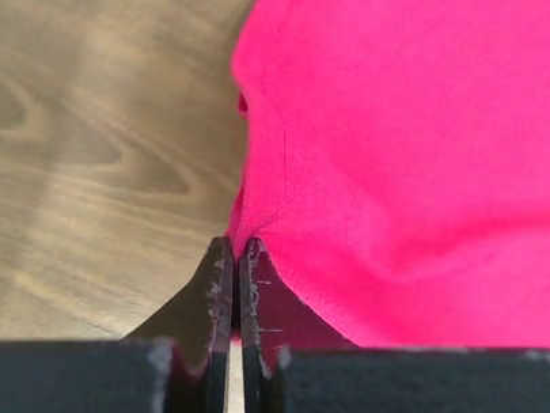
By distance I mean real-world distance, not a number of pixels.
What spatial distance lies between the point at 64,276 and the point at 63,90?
0.07m

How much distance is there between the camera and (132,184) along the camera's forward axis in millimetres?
191

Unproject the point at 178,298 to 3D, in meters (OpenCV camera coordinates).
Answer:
(-0.018, 0.017, 0.099)

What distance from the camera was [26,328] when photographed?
7.68 inches

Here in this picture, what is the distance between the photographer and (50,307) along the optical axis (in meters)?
0.20

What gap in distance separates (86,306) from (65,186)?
0.150 ft

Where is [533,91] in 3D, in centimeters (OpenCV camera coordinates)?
(9.4, -4.2, 19.7)

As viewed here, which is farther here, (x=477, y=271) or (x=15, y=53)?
(x=477, y=271)

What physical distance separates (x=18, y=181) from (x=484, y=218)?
17.2 centimetres

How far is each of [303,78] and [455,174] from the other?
0.220ft

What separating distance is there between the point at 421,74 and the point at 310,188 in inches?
2.25

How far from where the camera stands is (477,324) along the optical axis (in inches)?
8.28

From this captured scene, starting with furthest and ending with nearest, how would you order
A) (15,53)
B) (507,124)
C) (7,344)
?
(507,124), (15,53), (7,344)

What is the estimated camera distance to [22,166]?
0.605 ft

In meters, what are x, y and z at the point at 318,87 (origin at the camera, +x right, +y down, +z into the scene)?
(0.015, -0.043, 0.190)

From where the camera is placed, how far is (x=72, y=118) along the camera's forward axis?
7.24 inches

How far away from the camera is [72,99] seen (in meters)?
0.18

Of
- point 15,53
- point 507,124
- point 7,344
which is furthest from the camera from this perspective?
point 507,124

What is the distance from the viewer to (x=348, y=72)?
189 mm

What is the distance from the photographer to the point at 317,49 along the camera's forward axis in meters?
0.19

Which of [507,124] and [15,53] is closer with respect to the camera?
[15,53]

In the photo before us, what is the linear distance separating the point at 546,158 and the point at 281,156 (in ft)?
0.33

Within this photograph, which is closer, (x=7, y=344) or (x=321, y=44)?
(x=7, y=344)
